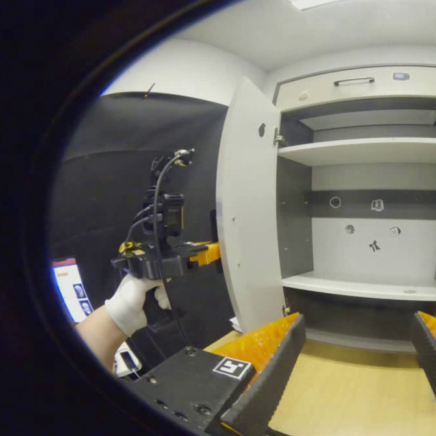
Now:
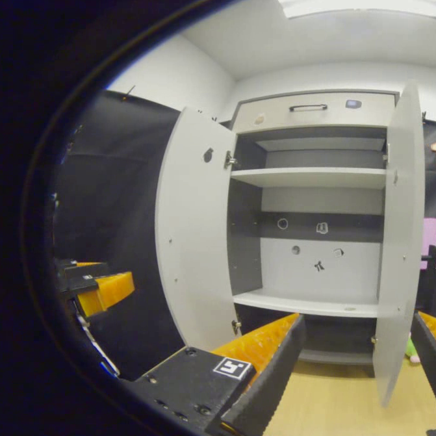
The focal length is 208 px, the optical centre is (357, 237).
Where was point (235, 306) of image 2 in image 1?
[284, 290]
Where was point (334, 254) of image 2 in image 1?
[390, 233]
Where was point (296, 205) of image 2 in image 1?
[349, 183]
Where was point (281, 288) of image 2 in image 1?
[334, 270]
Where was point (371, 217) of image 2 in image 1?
[429, 192]
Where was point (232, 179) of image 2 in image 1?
[280, 156]
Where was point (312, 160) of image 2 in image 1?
[363, 137]
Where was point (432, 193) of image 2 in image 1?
out of view
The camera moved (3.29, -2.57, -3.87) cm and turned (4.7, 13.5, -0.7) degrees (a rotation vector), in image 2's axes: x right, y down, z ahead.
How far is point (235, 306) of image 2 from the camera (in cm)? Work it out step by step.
Match in image 1: (284, 290)
Lens distortion: too large to triangulate
Depth: about 52.9 cm
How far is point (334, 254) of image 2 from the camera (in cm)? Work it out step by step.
Match in image 1: (390, 233)
Lens distortion: small
Corrected for the turn = (390, 233) rotated by (-4.7, -13.5, 0.7) degrees = (341, 250)
Parallax in x = 341 - 334 = 7 px, too small to triangulate
Depth: about 78.3 cm
